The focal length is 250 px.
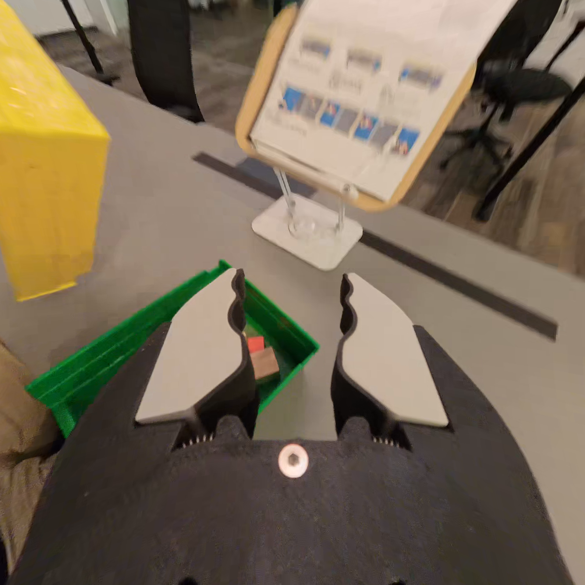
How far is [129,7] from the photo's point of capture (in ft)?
3.652

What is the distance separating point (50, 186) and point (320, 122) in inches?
14.51

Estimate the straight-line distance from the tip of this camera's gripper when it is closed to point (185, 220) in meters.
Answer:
0.535

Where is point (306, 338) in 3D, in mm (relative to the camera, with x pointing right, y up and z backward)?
(20, -62, -331)

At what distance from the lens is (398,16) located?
1.144 feet

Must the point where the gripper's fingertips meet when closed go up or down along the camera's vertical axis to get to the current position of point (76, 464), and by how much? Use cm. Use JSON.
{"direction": "down", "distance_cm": 4.6}

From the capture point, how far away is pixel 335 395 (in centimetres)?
7.5

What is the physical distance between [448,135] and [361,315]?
263.4 centimetres

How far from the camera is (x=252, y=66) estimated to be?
3.095 meters

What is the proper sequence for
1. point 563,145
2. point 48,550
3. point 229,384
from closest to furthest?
point 48,550, point 229,384, point 563,145

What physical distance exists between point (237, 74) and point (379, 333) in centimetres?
393.7

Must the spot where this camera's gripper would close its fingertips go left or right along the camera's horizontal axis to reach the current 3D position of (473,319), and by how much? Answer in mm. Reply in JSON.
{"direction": "right", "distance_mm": 336}

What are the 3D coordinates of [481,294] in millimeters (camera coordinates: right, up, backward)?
(374, -5, -486)

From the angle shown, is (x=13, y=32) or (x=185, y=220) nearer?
(x=13, y=32)

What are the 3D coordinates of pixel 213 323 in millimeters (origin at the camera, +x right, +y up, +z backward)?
(-29, -11, -89)

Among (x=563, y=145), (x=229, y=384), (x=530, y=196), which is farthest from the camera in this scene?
(x=563, y=145)

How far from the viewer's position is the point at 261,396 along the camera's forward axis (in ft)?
1.239

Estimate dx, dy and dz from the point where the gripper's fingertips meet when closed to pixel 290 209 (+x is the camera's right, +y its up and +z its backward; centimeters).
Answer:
(-0.6, 19.0, -45.0)

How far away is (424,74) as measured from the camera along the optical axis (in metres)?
0.336

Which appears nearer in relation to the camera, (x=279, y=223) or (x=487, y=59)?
(x=279, y=223)

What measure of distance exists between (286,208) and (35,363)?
556 mm

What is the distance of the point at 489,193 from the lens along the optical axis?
1.684 m

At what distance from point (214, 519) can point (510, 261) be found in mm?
703

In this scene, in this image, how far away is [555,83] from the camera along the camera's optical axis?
4.919 feet

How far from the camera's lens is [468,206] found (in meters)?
1.711

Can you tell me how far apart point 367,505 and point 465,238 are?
67.7 cm

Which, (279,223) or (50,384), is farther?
(279,223)
